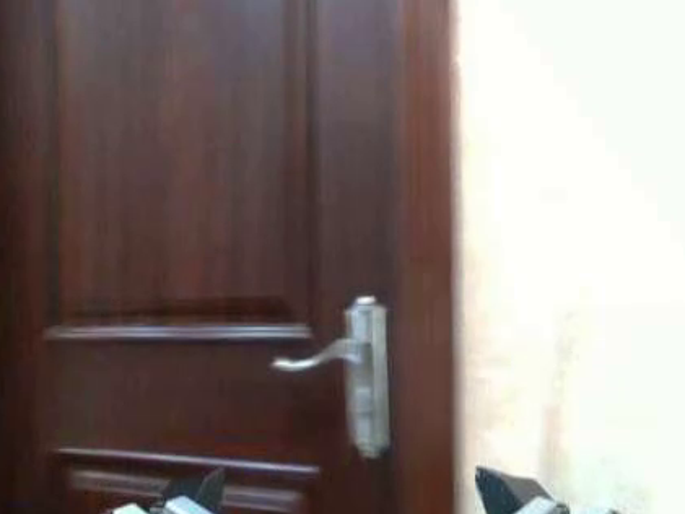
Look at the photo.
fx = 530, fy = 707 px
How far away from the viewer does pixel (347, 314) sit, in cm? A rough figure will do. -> ~67 cm
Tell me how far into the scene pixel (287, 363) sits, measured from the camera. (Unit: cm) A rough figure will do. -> ~70 cm
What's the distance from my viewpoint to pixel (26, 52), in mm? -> ~864 mm
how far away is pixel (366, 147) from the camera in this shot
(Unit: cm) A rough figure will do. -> ~68 cm
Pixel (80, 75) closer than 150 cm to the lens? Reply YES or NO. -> YES
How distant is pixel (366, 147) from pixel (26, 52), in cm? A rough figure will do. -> ~59 cm
